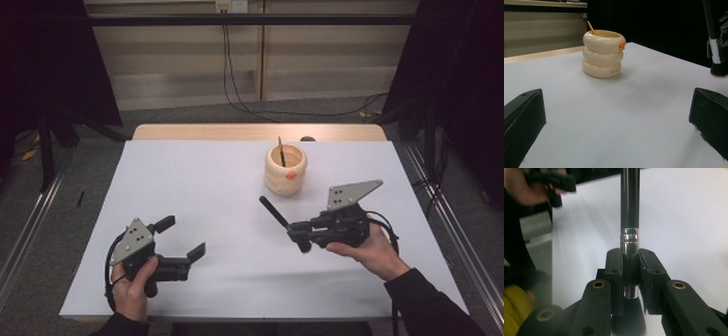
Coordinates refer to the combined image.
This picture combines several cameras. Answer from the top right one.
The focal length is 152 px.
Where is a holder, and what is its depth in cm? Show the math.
Position in the image: (604, 53)
Edges: (582, 50), (622, 57)
Size in the image = √((622 - 582)² + (57 - 50)²) = 41 px
Real size ≈ 9.7 cm
Depth = focal length × real size / size in the image = 152 × 9.7 / 41 = 36.0 cm
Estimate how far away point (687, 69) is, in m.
0.488
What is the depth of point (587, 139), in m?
0.213
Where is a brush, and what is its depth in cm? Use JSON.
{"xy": [715, 38], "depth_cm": 18.8}
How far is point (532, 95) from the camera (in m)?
0.073
